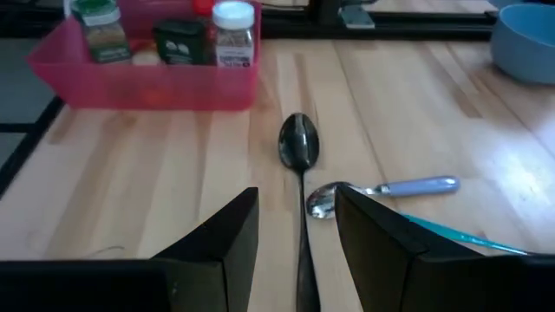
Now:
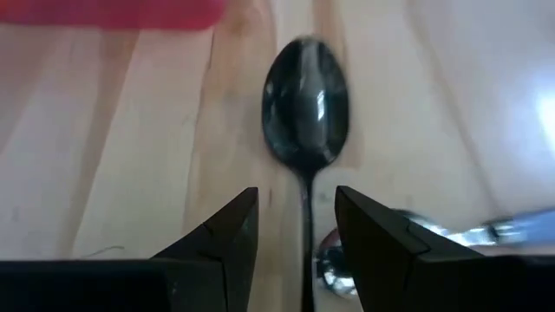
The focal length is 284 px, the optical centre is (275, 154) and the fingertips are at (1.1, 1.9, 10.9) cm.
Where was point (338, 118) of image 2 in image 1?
[313, 144]
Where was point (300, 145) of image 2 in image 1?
[296, 158]
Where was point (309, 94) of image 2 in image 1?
[299, 134]
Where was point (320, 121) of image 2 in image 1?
[305, 146]
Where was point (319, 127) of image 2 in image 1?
[304, 149]
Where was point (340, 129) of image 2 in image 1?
[314, 150]
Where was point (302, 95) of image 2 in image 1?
[296, 135]
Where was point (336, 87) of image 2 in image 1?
[311, 131]
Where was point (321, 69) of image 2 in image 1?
[304, 125]
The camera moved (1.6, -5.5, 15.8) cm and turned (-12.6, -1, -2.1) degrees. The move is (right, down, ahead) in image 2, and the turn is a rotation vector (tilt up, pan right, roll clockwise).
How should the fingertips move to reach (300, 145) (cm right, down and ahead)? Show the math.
Match in image 1: (296, 158)
Lens distortion: small
Corrected for the turn = (296, 158) rotated by (12.6, 1, 2.1) degrees = (303, 96)
Parallax in y = 96 - 145 = -49 px
Pixels from centre = 96 - 154 = -58 px
Depth = (focal length · move down - pixels from centre · move ahead) / parallax = (284 · (-5.5) - (-58) · 15.8) / (-49) = (-1562 - (-916.4)) / (-49) = -645.6 / (-49) = 13.2 cm
Right of the camera = (x - centre x) · depth / focal length = (300 - 275) · 13.2 / 284 = 1.2 cm
Down from the camera = (y - centre y) · depth / focal length = (145 - 154) · 13.2 / 284 = -0.4 cm
From the fingertips = (right, down, depth) - fingertips = (1.2, -0.4, 13.2) - (1.1, 1.9, 10.9) = (0.1, -2.3, 2.3) cm
If I closed now, would that point be between the fingertips? no
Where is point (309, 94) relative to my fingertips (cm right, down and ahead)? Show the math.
Match in image 1: (299, 134)
Lens distortion: small, but there's too little parallax to triangulate reliably
Depth ≈ 13.0 cm
Right of the camera = (x - centre x) · depth / focal length = (309 - 275) · 13.0 / 284 = 1.6 cm
Down from the camera = (y - centre y) · depth / focal length = (94 - 154) · 13.0 / 284 = -2.7 cm
From the fingertips = (right, down, depth) - fingertips = (1.6, -2.7, 13.0) - (1.1, 1.9, 10.9) = (0.5, -4.6, 2.1) cm
If I closed now, would that point be between the fingertips? no
